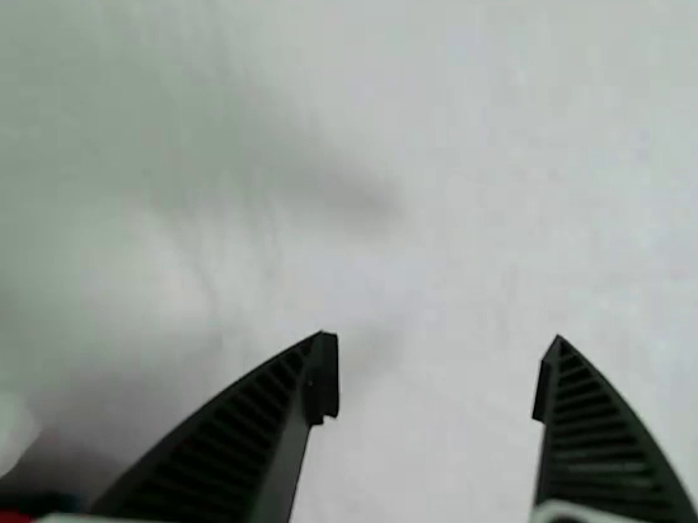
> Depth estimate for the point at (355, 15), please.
The depth is 13.3 centimetres.
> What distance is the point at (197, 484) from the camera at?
I'd say 8.6 centimetres.
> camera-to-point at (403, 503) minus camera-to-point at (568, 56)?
6.2 centimetres behind.
